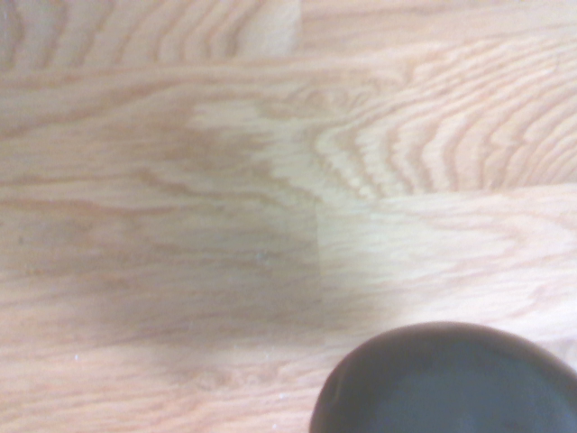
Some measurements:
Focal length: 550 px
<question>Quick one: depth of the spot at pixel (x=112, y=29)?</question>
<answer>16.5 centimetres.</answer>
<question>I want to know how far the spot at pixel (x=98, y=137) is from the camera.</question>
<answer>16.8 centimetres.</answer>
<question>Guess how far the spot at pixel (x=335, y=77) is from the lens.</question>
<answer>16.7 centimetres.</answer>
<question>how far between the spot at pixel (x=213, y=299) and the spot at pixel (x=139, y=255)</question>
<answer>2.7 centimetres.</answer>
